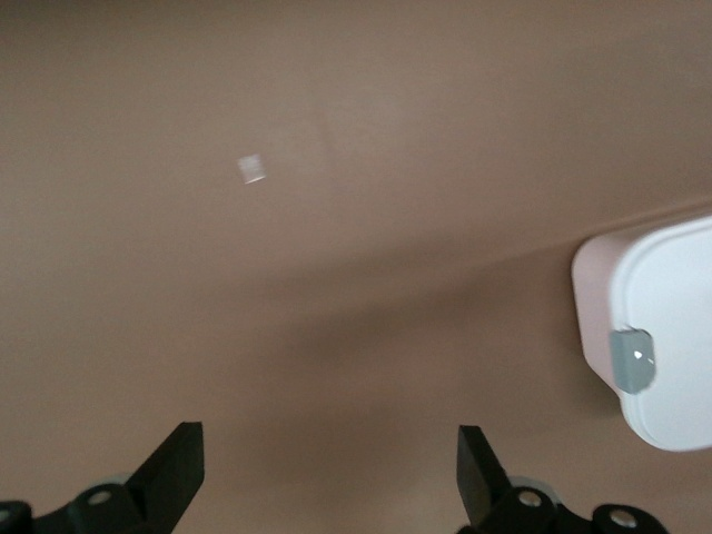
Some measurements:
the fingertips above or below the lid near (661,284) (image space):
Below
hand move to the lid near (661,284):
Right: 0.292 m / up: 0.030 m / forward: 0.240 m
